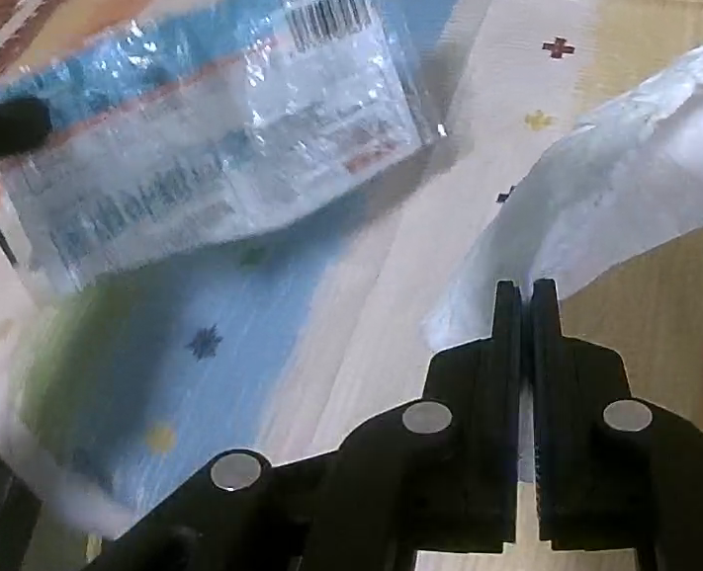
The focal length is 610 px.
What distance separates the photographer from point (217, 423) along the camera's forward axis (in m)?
0.310

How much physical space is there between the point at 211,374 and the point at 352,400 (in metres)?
0.086

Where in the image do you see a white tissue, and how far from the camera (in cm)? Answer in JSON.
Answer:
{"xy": [623, 161], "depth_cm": 11.7}

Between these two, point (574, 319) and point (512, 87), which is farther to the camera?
point (512, 87)

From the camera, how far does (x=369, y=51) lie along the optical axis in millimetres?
260

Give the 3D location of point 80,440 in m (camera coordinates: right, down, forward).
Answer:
(-0.169, 0.100, 0.339)

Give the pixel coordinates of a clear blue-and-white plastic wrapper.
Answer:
[220, 132]

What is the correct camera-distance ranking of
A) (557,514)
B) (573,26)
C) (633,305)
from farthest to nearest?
(573,26), (633,305), (557,514)

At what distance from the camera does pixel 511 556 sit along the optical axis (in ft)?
0.757

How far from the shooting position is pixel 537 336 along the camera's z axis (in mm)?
101

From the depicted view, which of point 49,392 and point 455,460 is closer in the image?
point 455,460

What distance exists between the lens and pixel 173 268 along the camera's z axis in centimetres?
37.1

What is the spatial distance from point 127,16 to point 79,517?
0.463 meters

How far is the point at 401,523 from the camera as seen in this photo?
0.233 ft

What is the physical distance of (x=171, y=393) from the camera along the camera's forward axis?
0.329 metres

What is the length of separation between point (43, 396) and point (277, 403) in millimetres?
183

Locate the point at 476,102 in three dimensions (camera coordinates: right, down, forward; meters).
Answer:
(0.073, -0.109, 0.344)

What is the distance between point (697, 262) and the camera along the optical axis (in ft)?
0.837
